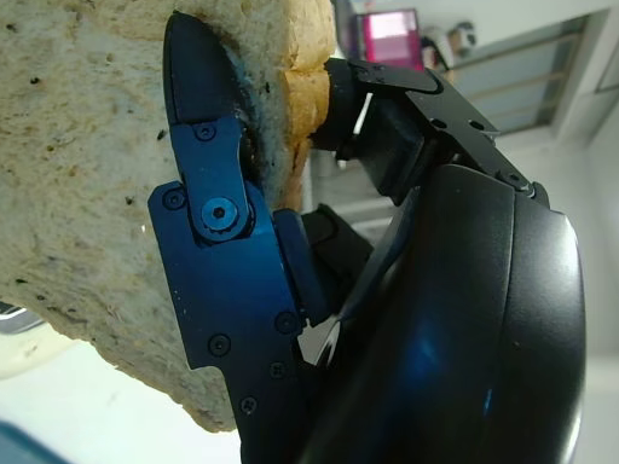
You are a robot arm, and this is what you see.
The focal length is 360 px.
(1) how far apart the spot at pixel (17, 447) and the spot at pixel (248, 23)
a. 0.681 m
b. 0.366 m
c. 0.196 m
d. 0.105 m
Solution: b. 0.366 m
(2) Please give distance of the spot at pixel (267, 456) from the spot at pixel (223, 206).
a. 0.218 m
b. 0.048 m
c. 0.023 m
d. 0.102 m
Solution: b. 0.048 m
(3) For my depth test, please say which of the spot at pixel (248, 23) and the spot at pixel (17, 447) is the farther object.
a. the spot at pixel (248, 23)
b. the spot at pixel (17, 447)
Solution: b. the spot at pixel (17, 447)
